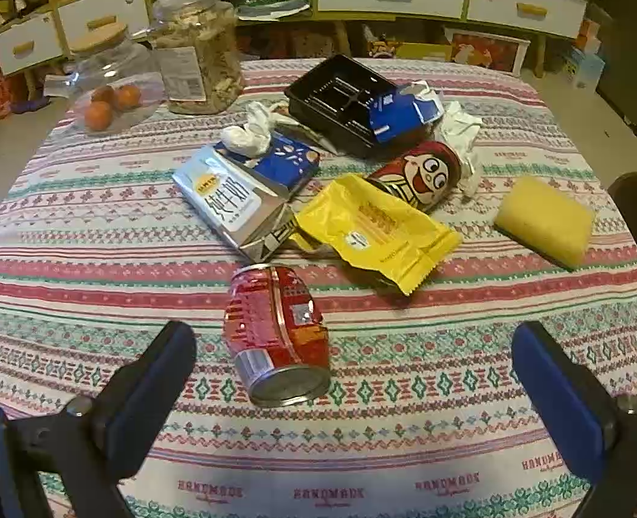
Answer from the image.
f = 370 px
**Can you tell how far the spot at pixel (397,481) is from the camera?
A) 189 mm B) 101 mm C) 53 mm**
A)

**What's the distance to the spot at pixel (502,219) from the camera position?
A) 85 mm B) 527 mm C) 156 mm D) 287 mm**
D)

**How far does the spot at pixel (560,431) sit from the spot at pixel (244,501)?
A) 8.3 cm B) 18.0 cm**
B)

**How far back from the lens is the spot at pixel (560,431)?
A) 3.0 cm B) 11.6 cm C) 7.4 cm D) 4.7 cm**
C)

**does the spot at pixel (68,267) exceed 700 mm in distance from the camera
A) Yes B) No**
B)

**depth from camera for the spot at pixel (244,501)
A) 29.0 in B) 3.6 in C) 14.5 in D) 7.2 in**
D)

